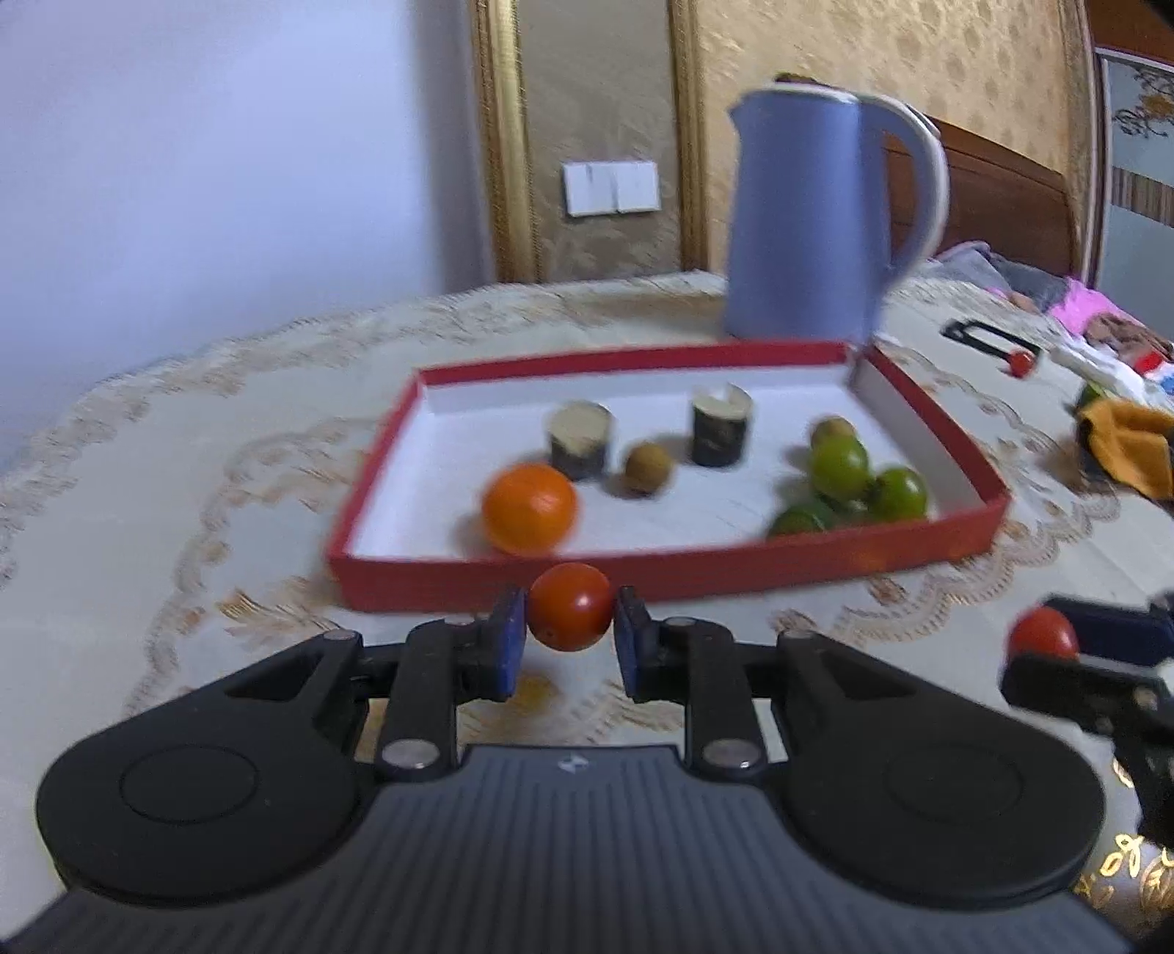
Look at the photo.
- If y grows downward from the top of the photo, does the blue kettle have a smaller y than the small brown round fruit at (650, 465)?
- yes
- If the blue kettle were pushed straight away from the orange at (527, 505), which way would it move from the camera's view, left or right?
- right
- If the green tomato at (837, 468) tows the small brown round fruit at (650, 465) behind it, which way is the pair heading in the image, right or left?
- right
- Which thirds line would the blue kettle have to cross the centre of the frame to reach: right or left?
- left
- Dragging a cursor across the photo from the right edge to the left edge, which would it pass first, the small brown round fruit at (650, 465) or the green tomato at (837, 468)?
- the green tomato
